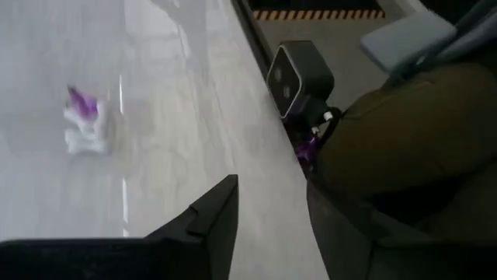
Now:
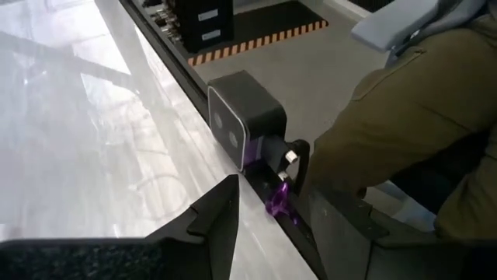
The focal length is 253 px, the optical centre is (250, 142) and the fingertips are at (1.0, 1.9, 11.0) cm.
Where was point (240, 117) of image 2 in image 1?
[300, 75]
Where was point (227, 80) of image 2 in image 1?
[297, 44]
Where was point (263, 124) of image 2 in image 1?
[315, 85]
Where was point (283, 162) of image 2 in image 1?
[320, 119]
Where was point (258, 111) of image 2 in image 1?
[315, 74]
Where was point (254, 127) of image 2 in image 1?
[308, 86]
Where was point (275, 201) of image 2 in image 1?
[302, 148]
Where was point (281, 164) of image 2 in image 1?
[318, 120]
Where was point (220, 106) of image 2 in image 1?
[284, 63]
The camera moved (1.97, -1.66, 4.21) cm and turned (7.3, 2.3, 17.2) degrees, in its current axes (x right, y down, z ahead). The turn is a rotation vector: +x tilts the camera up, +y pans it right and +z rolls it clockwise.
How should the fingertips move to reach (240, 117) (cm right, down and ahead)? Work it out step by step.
Same point in image 1: (300, 75)
Lens distortion: small
Without the rotation = (300, 75) rotated by (-7.3, -2.3, -17.2) degrees = (272, 99)
Parallax in x = 272 - 240 = 32 px
Pixels from centre = 272 - 250 = 22 px
Depth = (focal length * move right - pixels from centre * move ahead) / parallax = (253 * 1.97 - 22 * 4.21) / 32 = (498.41 - 92.62) / 32 = 405.79 / 32 = 12.7 cm
Right of the camera = (x - centre x) * depth / focal length = (240 - 250) * 12.7 / 253 = -0.5 cm
Down from the camera = (y - centre y) * depth / focal length = (117 - 142) * 12.7 / 253 = -1.3 cm
From the fingertips = (right, down, depth) - fingertips = (-0.5, -1.3, 12.7) - (1.0, 1.9, 11.0) = (-1.5, -3.2, 1.7) cm
Would the fingertips close on that exact spot? no
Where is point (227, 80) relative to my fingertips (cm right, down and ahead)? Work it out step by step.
Same point in image 1: (297, 44)
Lens distortion: small
Without the rotation = (297, 44) rotated by (-7.3, -2.3, -17.2) degrees = (260, 72)
Parallax in x = 260 - 227 = 33 px
Pixels from centre = 260 - 250 = 10 px
Depth = (focal length * move right - pixels from centre * move ahead) / parallax = (253 * 1.97 - 10 * 4.21) / 33 = (498.41 - 42.1) / 33 = 456.31 / 33 = 13.8 cm
Right of the camera = (x - centre x) * depth / focal length = (227 - 250) * 13.8 / 253 = -1.3 cm
Down from the camera = (y - centre y) * depth / focal length = (80 - 142) * 13.8 / 253 = -3.4 cm
From the fingertips = (right, down, depth) - fingertips = (-1.3, -3.4, 13.8) - (1.0, 1.9, 11.0) = (-2.3, -5.3, 2.8) cm
Would the fingertips close on that exact spot? no
